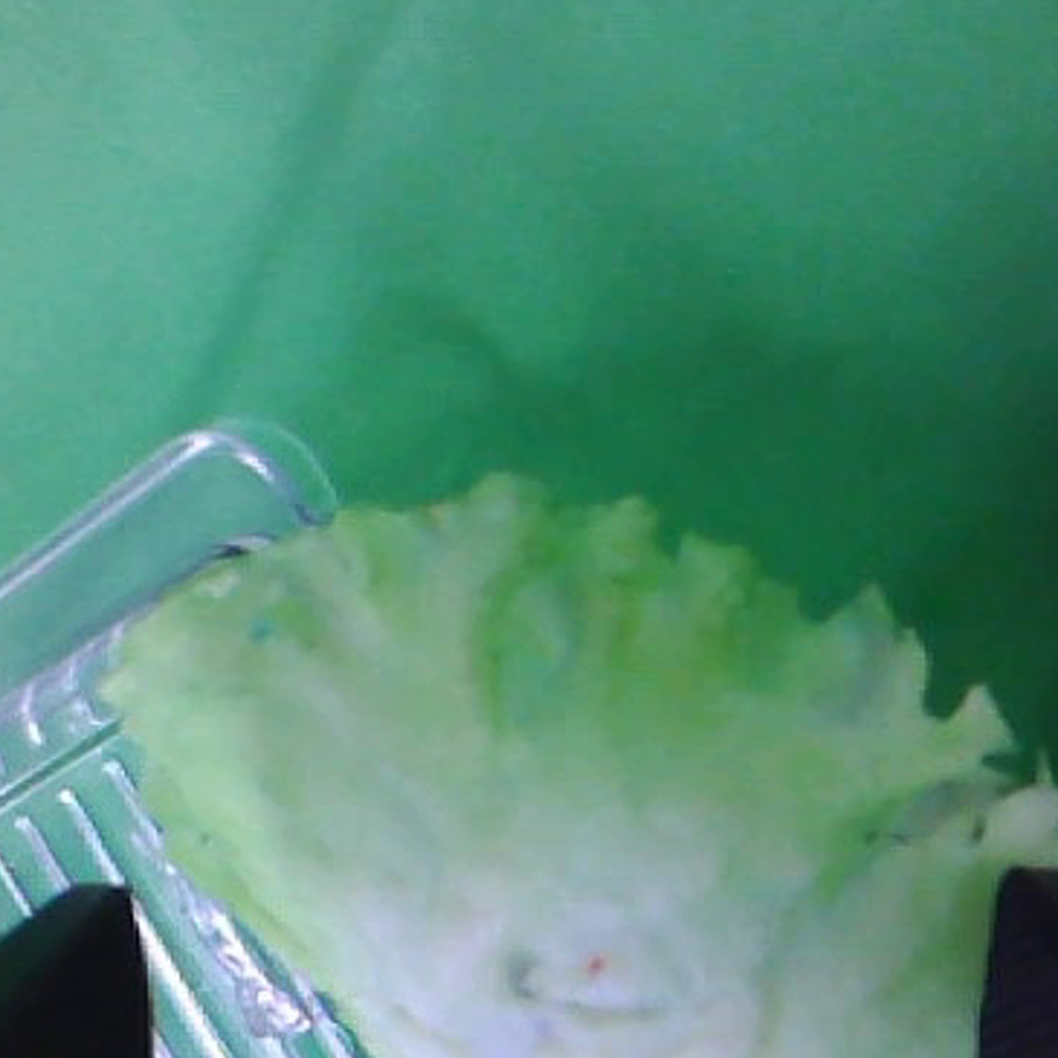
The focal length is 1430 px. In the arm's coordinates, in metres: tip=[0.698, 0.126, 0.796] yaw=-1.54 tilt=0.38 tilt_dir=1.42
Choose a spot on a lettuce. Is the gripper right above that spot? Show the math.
Lettuce: pixel (508, 726)
Where the gripper would land: (603, 917)
Gap right in the picture ≈ -0.010 m
Gap up in the picture ≈ 0.016 m
Picture right, in the arm's axes = (cos(yaw), sin(yaw)) = (cos(-1.54), sin(-1.54)) = (0.031, -1.000)
Picture up, in the arm's axes = (-sin(yaw), cos(yaw)) = (1.000, 0.031)
Move = gap right × picture right + gap up × picture up = -0.010 × (0.031, -1.000) + 0.016 × (1.000, 0.031) = (0.016, 0.010) m
Goal = tip + move = (0.698, 0.126) + (0.016, 0.010) = (0.714, 0.136) m
Length of the move = √(0.016² + 0.010²) = 0.019 m
Lined up (within 0.02 m)? 0.019 < 0.02, so yes
